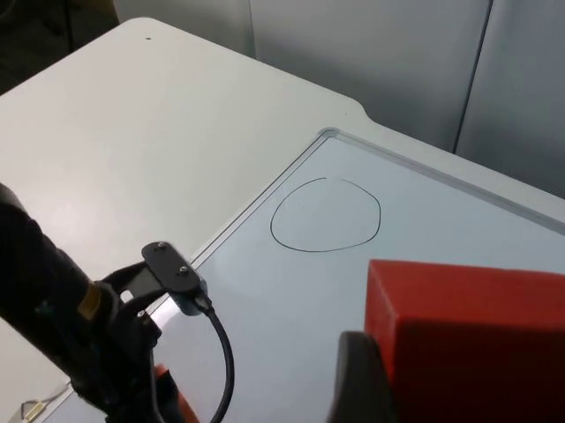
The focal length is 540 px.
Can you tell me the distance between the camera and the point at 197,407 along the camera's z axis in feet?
1.678

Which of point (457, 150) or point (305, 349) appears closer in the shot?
point (305, 349)

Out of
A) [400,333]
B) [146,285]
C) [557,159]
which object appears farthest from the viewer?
[557,159]

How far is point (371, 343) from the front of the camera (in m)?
0.110

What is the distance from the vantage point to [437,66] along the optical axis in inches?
29.18

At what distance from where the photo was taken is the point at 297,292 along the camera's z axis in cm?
58.9

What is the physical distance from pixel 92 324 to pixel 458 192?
1.593 ft

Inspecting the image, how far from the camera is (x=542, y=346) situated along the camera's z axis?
8.9 cm

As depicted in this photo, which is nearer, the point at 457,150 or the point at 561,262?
the point at 561,262

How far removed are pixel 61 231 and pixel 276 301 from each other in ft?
0.958

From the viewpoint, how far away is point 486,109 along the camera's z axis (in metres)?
0.732

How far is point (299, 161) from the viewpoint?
0.728 meters

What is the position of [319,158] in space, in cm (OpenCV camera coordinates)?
(5.1, -9.4, 73.1)

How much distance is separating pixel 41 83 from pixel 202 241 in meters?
0.457

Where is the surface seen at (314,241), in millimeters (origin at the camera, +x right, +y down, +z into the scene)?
(39, 18, 633)

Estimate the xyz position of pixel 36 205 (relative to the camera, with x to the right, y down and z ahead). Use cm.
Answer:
(-31.7, -2.8, 70.3)

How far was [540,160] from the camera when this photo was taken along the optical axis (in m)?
0.728

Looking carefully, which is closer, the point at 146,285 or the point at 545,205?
the point at 146,285

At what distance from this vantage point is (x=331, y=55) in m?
0.860

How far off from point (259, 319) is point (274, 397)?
3.39 inches

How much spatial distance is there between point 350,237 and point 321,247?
0.120 feet

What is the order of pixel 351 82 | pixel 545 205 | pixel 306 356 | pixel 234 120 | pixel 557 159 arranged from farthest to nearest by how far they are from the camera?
pixel 351 82
pixel 234 120
pixel 557 159
pixel 545 205
pixel 306 356

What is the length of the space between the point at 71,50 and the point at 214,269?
6.716 feet
